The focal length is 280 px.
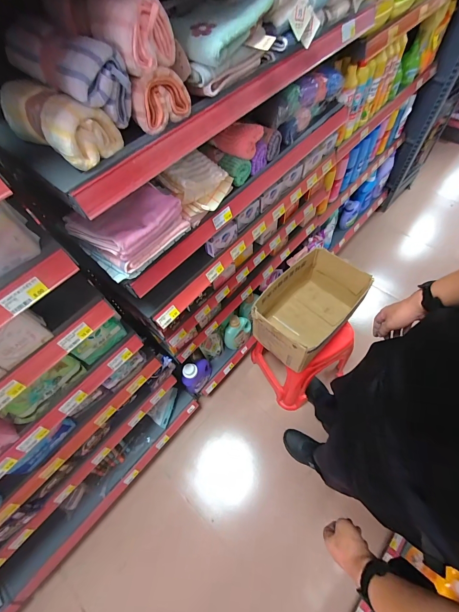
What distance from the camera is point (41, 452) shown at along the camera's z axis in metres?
0.722

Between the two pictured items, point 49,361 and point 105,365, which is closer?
point 49,361

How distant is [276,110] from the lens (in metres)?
0.726

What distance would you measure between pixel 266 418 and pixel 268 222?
0.955 metres

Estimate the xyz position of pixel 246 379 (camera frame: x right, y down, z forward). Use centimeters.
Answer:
(9.1, 38.3, 145.1)

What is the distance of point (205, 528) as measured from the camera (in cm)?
131.8

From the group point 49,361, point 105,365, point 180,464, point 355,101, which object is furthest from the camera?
point 180,464

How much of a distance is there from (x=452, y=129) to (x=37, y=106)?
279.5 centimetres

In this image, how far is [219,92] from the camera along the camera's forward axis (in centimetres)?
48.4

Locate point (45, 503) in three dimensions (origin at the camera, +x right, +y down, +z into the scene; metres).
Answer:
(-0.553, 0.595, 0.852)

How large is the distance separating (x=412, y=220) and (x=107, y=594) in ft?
8.985

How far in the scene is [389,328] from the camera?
2.101 ft

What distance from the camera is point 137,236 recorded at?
1.705 ft

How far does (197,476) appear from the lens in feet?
4.239

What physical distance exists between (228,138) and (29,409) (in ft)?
2.423

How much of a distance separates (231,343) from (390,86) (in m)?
1.220

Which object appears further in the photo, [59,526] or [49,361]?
[59,526]

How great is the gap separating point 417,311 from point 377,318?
0.120 metres

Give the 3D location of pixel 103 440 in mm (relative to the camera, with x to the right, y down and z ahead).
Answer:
(-415, 445, 933)

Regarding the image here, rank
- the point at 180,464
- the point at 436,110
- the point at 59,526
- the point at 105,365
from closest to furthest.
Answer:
the point at 105,365 → the point at 59,526 → the point at 180,464 → the point at 436,110

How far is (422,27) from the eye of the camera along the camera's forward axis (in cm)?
104.5

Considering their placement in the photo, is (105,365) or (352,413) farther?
(105,365)

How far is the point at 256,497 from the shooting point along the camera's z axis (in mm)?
1321
